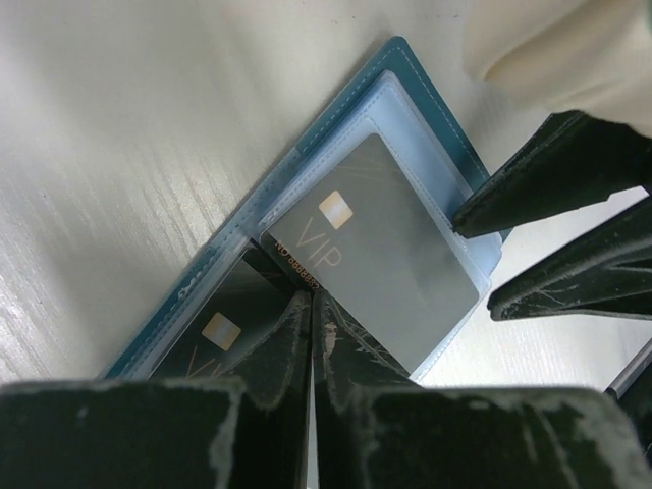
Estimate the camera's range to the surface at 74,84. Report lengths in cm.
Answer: 11.5cm
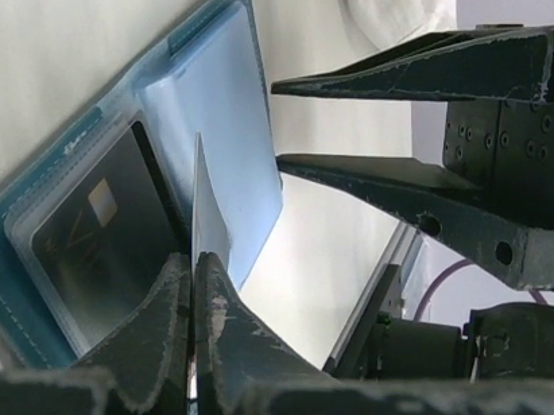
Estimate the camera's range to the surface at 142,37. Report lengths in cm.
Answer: 17.7cm
